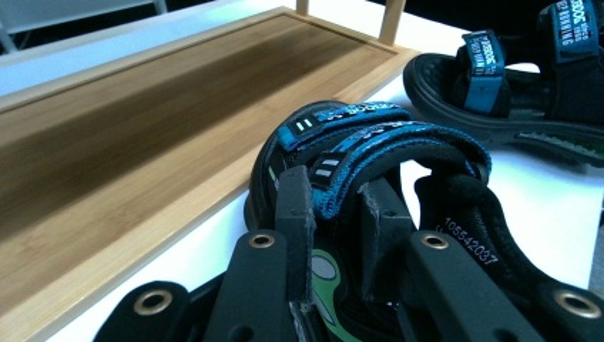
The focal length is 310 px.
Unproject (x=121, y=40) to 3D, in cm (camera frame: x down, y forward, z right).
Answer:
(-16.2, 38.2, -22.3)

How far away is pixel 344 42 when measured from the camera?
0.387 m

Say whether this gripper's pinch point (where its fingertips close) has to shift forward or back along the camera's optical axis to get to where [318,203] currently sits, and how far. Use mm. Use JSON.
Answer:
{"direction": "back", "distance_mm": 23}

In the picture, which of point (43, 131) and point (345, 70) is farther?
point (345, 70)

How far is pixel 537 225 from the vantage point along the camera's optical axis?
20.5cm

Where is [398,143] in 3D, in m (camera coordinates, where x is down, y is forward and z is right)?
(-0.008, 0.092, 0.029)

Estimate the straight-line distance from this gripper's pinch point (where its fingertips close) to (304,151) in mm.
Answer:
21

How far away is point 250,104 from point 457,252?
242 millimetres

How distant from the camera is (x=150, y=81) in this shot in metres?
0.300

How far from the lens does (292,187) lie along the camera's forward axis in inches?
3.57

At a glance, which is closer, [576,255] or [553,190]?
[576,255]

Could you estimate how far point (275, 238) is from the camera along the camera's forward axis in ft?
0.239

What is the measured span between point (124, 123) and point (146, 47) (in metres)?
0.160

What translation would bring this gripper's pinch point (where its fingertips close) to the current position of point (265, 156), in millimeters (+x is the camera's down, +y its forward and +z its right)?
(-14, 42, -28)

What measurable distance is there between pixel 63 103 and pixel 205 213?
188 millimetres

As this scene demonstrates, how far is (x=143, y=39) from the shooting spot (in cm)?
38.4

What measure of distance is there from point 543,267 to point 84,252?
268 millimetres

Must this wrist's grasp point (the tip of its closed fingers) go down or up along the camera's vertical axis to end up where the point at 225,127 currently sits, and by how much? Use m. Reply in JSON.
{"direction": "up", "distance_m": 0.042}

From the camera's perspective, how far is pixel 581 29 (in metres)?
0.194

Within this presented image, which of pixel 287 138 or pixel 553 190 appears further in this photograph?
pixel 553 190

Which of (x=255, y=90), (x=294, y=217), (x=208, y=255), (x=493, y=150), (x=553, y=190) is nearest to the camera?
(x=294, y=217)

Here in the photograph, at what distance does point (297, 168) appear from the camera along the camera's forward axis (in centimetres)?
10.4

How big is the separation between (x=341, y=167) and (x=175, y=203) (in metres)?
0.140

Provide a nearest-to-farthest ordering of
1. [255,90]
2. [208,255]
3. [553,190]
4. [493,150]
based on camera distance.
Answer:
[208,255]
[553,190]
[493,150]
[255,90]

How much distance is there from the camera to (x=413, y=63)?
0.239 meters

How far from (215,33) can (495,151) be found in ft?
1.102

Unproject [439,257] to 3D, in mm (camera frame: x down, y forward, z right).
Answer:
(18, 65, 29)
